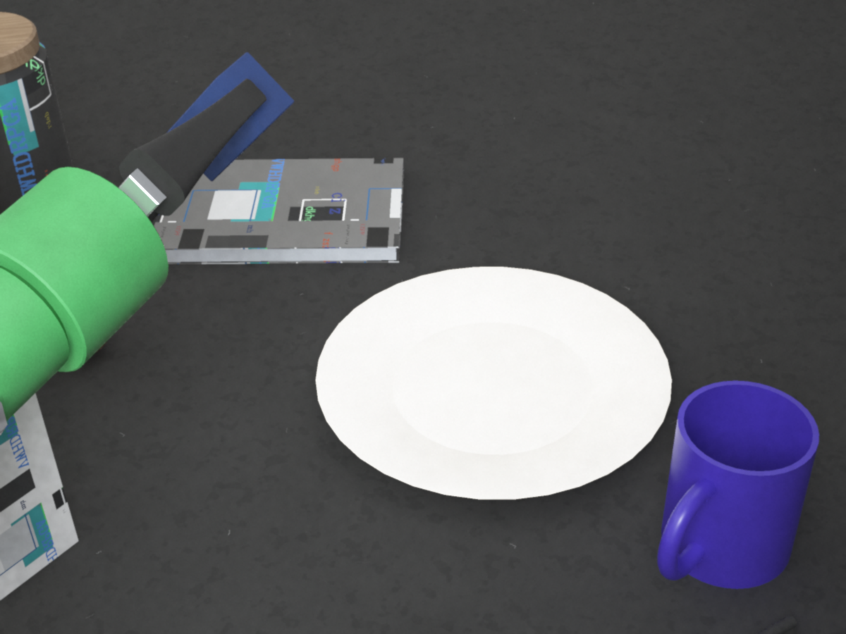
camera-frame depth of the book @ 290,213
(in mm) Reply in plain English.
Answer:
902 millimetres.
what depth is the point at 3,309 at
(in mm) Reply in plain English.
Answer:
About 465 millimetres from the camera.
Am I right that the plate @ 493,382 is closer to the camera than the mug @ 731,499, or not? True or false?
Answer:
false
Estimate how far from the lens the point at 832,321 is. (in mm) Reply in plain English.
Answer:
I'd estimate 810 millimetres.
